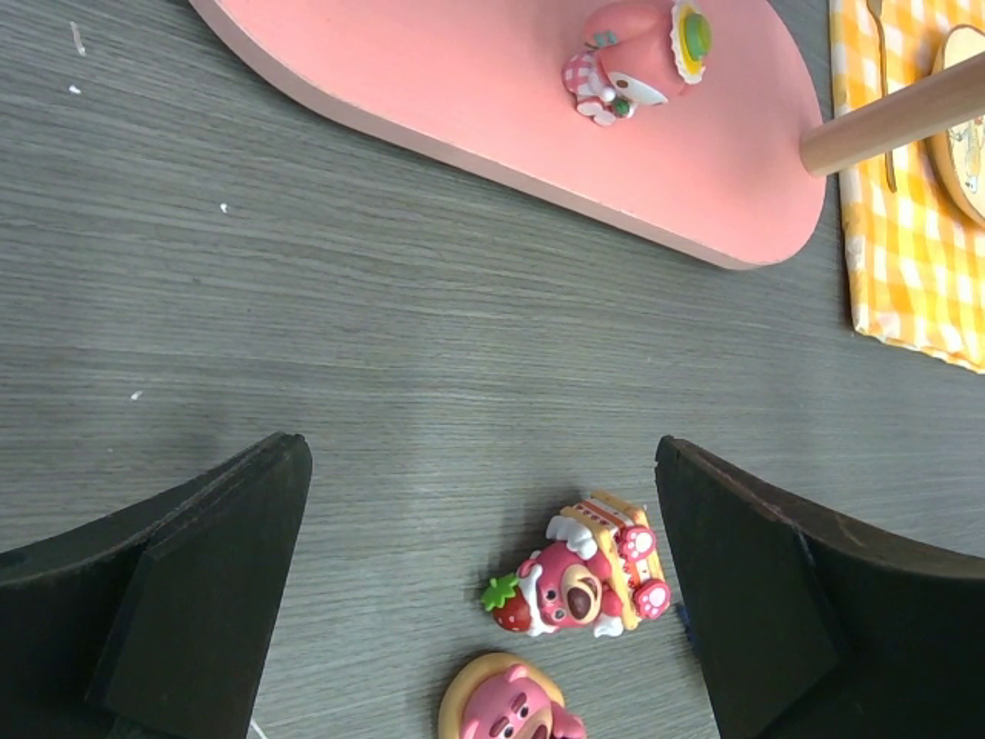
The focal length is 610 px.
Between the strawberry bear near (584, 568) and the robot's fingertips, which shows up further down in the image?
the strawberry bear near (584, 568)
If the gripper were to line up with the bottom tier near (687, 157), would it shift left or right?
right
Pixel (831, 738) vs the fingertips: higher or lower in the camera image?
lower
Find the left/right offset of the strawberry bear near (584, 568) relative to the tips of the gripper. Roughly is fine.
right: 0.04 metres
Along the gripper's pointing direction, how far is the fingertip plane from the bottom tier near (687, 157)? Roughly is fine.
0.20 metres
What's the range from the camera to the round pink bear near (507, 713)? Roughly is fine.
0.22 metres
